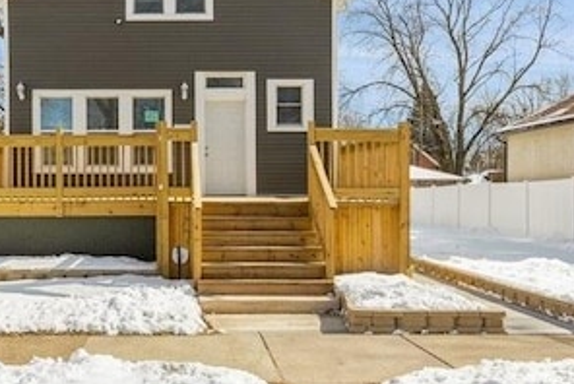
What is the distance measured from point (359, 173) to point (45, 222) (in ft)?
14.9

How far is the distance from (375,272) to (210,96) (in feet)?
18.1

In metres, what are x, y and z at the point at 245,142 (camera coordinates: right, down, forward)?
(-0.84, -0.95, 12.67)

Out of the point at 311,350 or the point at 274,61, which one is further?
the point at 274,61

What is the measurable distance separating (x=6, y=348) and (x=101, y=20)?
8.59 meters

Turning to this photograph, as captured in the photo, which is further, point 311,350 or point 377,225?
point 377,225

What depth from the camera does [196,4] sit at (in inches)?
498

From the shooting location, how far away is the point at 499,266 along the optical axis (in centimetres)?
1080

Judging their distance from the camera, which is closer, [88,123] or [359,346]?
[359,346]

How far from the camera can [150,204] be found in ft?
30.1

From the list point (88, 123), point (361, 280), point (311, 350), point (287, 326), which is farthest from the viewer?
point (88, 123)

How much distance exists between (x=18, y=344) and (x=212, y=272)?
314 cm

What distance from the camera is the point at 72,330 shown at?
5726mm

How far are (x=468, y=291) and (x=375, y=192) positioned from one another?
1750 mm

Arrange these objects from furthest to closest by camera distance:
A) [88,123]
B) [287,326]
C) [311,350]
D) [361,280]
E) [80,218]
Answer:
[88,123], [80,218], [361,280], [287,326], [311,350]

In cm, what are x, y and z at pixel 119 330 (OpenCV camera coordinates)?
(-154, 128, 580)

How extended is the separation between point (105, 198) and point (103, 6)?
16.1 ft

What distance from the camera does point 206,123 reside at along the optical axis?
1263 centimetres

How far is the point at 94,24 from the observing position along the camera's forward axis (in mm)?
12157

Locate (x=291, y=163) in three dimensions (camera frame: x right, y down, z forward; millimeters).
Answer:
(38, -536, 12822)

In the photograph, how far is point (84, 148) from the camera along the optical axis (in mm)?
9481

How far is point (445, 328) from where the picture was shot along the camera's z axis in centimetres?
650

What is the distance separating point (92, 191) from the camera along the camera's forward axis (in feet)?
30.0
